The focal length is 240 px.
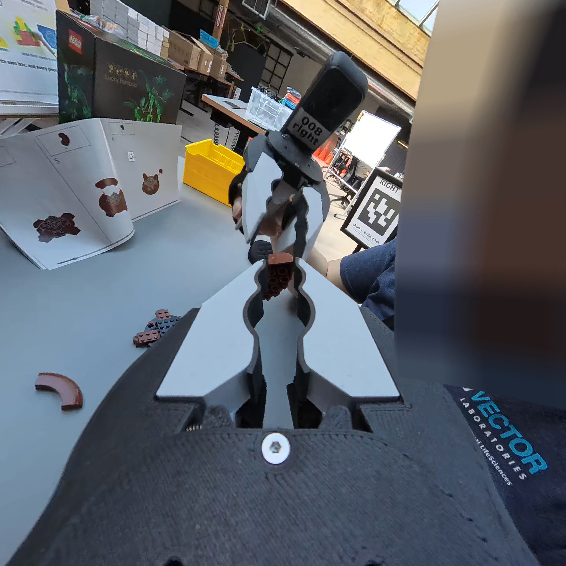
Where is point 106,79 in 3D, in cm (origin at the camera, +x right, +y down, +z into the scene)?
(-26.1, -30.1, 35.1)

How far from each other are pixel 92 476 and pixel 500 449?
329mm

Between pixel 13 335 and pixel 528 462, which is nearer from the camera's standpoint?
pixel 528 462

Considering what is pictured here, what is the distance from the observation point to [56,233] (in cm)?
35.8

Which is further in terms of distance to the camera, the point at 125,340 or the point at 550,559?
the point at 125,340

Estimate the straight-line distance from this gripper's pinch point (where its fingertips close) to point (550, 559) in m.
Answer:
0.322

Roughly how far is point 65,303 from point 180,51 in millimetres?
4497

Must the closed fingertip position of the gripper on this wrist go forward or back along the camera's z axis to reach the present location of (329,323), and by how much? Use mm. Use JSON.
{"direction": "back", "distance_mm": 66}

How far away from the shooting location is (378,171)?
1.006m

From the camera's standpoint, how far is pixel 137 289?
1.234 feet

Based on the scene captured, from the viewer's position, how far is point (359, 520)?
4.1 cm

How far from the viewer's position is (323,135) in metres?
0.253

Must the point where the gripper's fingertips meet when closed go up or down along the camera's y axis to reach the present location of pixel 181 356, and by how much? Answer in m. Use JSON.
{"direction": "down", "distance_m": 0.038}

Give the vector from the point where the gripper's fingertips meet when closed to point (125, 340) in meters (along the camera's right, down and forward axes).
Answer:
(-0.206, 0.090, 0.159)

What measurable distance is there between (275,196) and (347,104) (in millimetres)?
105

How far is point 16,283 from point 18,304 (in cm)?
3.6

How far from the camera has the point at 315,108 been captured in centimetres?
23.0

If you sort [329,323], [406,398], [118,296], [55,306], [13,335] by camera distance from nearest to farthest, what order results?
[406,398]
[329,323]
[13,335]
[55,306]
[118,296]

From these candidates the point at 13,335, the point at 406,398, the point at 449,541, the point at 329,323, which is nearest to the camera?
the point at 449,541

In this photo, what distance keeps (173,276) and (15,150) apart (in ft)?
0.852

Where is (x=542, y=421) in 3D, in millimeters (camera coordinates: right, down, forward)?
(237, 126, 217)

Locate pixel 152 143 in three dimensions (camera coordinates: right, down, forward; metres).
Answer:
(-0.265, -0.283, 0.481)

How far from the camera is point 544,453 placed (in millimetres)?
210

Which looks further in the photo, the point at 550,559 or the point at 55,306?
the point at 55,306

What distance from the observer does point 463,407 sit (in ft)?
0.839

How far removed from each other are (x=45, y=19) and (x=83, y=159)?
0.217 metres

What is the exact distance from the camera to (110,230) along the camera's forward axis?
0.398 metres
